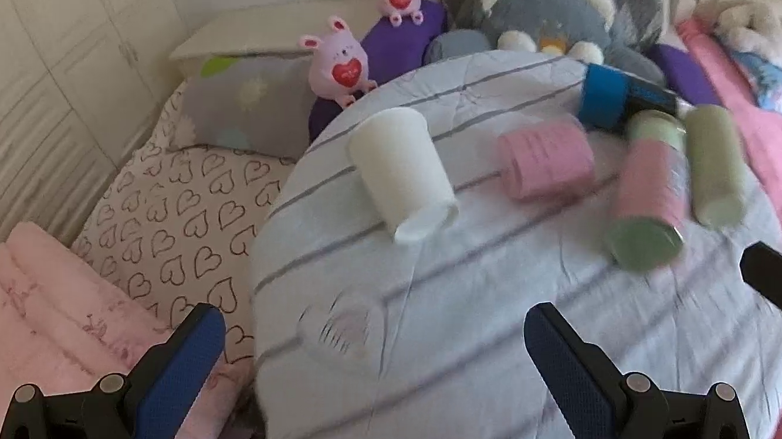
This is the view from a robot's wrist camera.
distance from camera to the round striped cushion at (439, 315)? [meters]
about 0.237 m
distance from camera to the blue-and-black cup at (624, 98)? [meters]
about 0.278 m
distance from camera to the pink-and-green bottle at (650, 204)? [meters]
about 0.196 m
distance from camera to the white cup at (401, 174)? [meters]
about 0.253 m
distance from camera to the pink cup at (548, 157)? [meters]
about 0.250 m
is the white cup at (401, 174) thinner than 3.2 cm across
no
